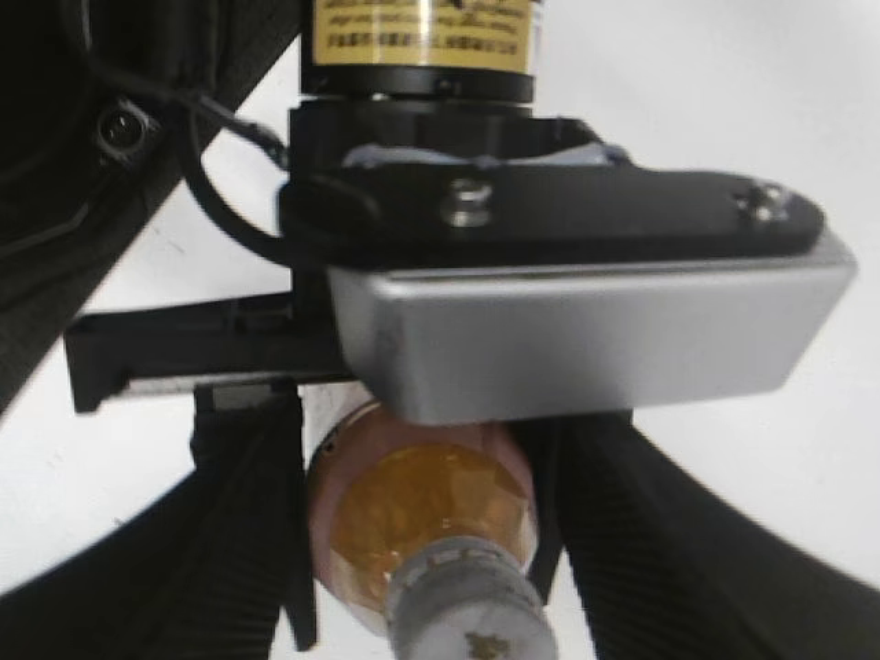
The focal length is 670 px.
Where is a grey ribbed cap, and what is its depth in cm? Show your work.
Pixel: (462, 604)
Opposite edges: (388, 598), (539, 598)
Apparent span = 539 − 388 = 151 px
True span ≈ 2.7 cm
Distance = focal length × true span ÷ apparent span = 670 × 2.7 ÷ 151 = 12.0 cm
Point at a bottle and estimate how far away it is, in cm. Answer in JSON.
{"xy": [422, 523], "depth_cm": 13.4}
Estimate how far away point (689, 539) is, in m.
0.075
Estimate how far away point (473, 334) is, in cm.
8.1
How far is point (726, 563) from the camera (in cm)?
7.0
